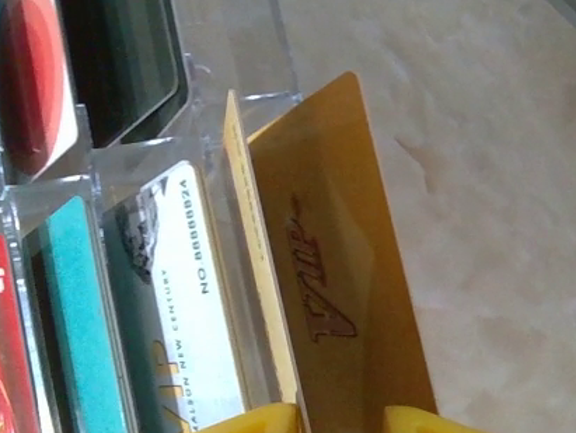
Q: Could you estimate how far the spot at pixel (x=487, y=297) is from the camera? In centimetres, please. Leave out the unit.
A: 23.0
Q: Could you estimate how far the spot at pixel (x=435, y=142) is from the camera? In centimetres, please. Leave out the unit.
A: 23.9
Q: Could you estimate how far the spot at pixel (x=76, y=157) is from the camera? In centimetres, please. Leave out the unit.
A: 14.2
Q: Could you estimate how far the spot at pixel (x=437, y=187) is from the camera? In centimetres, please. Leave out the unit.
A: 23.5
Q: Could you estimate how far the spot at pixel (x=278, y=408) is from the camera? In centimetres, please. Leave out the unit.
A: 8.7
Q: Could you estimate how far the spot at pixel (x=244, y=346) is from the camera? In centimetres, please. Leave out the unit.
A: 11.8
